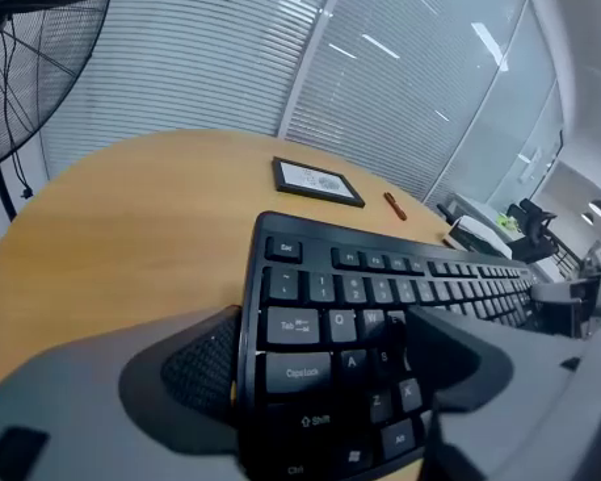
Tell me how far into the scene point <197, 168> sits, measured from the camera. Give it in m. Approximately 0.329m.
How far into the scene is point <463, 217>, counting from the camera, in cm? Around 39.2cm.
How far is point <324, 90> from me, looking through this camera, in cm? Roughly 61.3cm.
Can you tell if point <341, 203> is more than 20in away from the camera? no
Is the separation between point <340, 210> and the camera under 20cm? no
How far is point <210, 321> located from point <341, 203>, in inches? Around 14.3in.
